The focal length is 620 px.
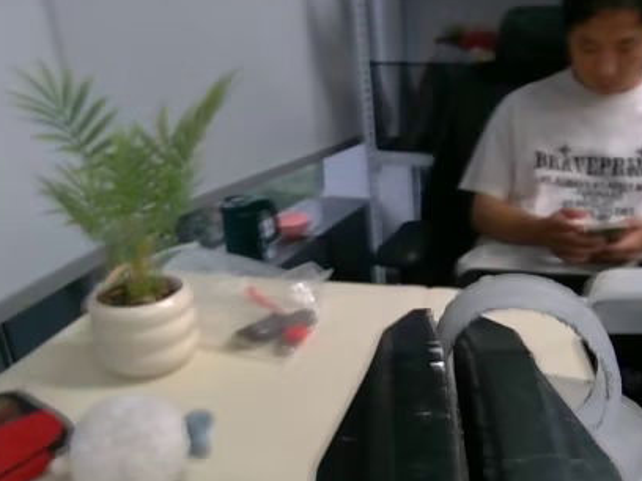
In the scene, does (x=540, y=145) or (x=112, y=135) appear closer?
(x=112, y=135)

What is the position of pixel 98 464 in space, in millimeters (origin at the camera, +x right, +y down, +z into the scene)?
(-144, 147, 408)

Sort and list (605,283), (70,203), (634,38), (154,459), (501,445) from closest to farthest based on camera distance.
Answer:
(501,445) → (605,283) → (154,459) → (70,203) → (634,38)

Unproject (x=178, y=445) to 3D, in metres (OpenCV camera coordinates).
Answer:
(-0.097, 0.141, 0.426)

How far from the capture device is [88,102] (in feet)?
1.860

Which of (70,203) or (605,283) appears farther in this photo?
(70,203)

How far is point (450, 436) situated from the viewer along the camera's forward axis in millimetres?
63

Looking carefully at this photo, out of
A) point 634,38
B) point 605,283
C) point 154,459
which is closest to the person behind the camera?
point 605,283

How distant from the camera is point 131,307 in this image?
564 mm

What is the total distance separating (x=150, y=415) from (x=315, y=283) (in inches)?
12.19

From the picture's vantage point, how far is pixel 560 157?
1069 millimetres

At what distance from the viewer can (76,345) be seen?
0.646 metres

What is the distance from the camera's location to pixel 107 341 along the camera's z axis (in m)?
0.569

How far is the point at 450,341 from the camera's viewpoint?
0.085 meters

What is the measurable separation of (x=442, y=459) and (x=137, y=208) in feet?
1.705

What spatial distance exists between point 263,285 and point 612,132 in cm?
70.2

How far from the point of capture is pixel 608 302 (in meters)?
0.171

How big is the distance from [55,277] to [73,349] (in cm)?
32.5

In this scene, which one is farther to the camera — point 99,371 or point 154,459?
point 99,371

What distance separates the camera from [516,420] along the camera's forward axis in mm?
67

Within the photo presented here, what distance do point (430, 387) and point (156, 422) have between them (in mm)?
390

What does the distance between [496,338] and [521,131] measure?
42.62 inches

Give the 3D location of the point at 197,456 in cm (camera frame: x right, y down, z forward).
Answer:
(-8.7, 15.3, 43.6)
